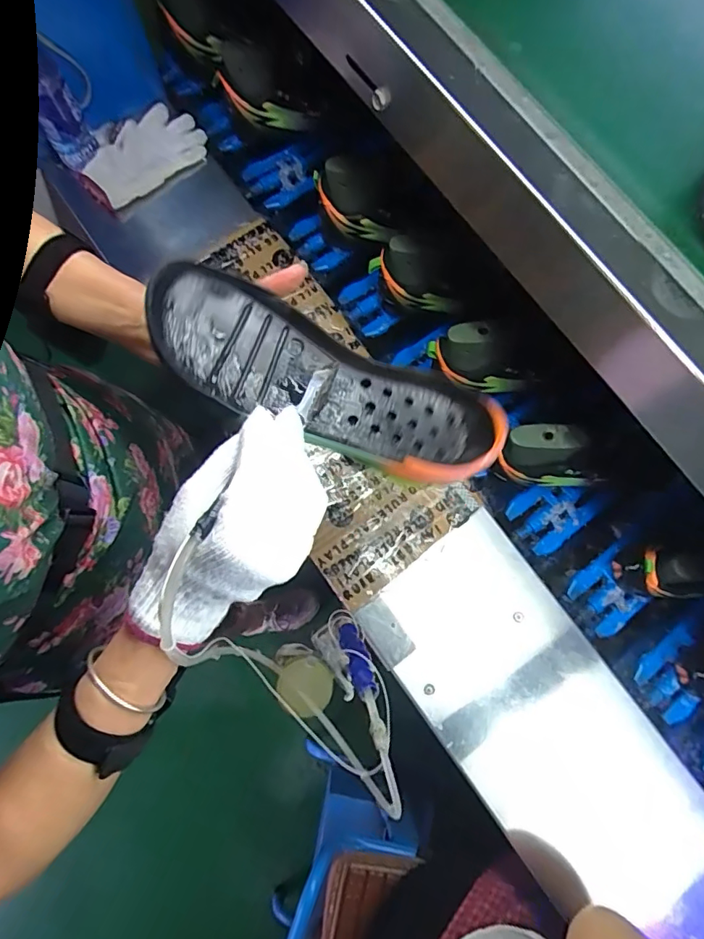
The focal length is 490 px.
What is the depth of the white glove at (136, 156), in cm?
79.6
